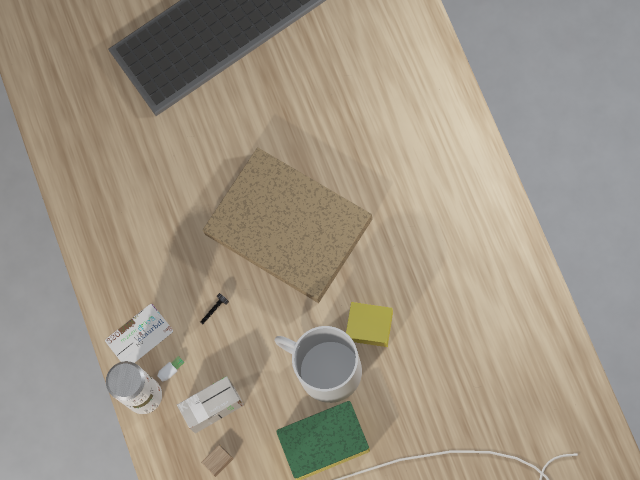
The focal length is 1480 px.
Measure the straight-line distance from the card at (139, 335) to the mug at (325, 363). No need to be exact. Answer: Somewhere around 0.3 meters.
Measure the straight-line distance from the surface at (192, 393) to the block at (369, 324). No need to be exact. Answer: Somewhere around 0.3 meters.
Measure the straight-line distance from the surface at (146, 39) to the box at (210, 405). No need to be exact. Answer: Somewhere around 0.6 meters.
